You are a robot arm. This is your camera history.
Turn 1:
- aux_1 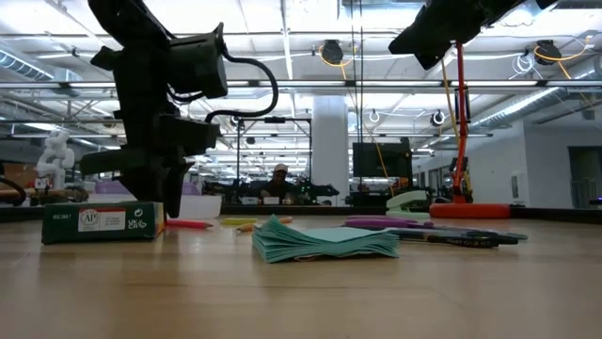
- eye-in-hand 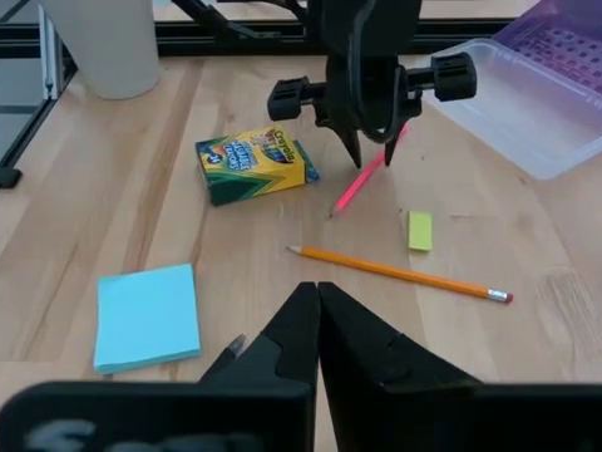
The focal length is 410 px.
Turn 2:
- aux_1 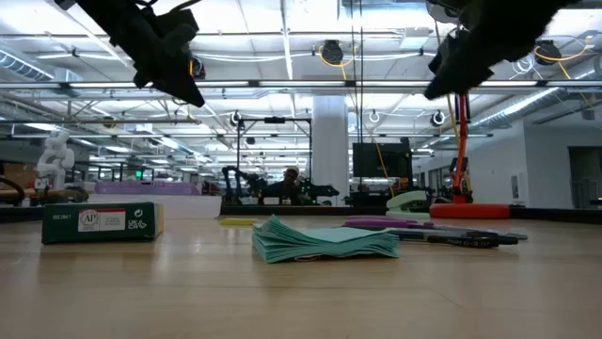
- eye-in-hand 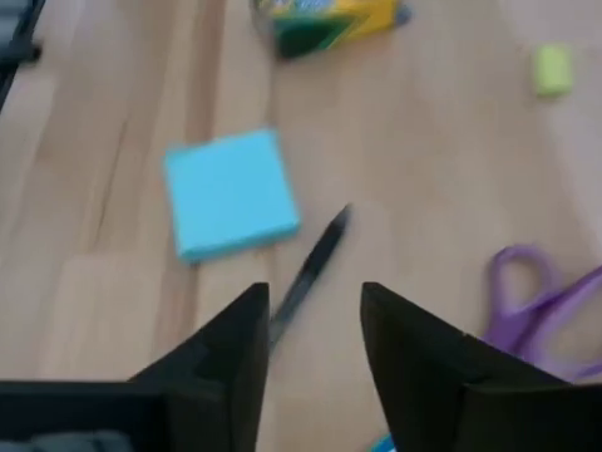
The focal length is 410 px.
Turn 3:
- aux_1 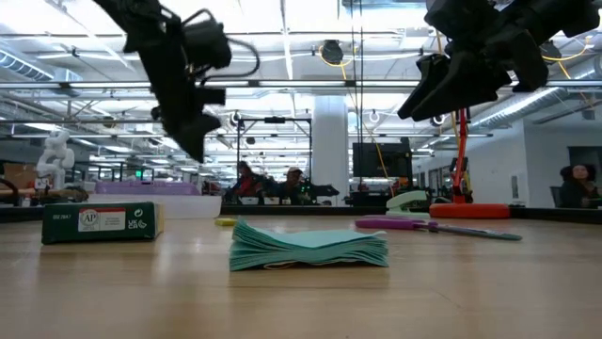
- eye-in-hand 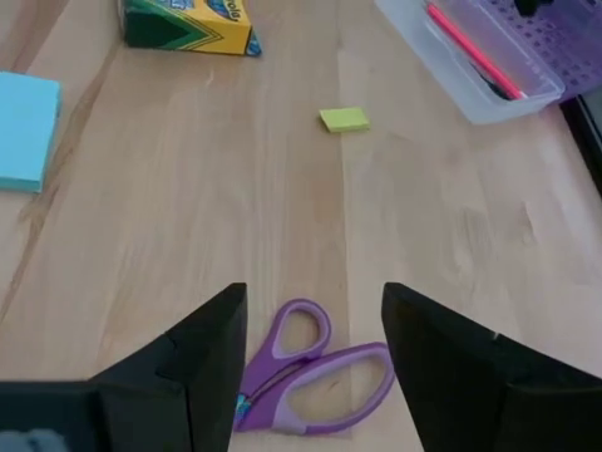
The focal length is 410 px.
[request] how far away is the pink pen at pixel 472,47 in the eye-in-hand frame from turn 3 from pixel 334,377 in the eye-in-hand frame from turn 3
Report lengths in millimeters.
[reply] about 437 millimeters
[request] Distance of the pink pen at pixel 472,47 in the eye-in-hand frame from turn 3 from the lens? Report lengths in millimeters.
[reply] about 495 millimeters
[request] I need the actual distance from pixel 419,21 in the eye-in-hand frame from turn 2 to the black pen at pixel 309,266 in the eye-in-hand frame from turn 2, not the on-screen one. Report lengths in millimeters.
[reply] about 234 millimeters
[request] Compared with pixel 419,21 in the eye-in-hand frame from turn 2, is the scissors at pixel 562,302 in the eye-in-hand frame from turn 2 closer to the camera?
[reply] yes
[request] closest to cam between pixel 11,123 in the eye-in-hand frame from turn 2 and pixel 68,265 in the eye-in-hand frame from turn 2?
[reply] pixel 68,265 in the eye-in-hand frame from turn 2
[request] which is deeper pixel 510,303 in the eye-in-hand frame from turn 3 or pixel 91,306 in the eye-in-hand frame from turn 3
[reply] pixel 510,303 in the eye-in-hand frame from turn 3
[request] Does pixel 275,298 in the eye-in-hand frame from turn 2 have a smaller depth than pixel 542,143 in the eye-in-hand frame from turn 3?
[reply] yes
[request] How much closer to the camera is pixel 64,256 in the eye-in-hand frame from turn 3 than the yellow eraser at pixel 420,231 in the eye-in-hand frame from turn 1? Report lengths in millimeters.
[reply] 166 millimeters
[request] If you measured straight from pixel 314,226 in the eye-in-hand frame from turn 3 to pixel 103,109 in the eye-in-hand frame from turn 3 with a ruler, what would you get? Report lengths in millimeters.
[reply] about 165 millimeters
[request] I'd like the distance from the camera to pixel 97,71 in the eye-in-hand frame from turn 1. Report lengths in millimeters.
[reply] about 487 millimeters
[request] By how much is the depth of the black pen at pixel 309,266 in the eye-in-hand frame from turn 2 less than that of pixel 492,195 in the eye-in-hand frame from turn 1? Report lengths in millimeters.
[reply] 171 millimeters
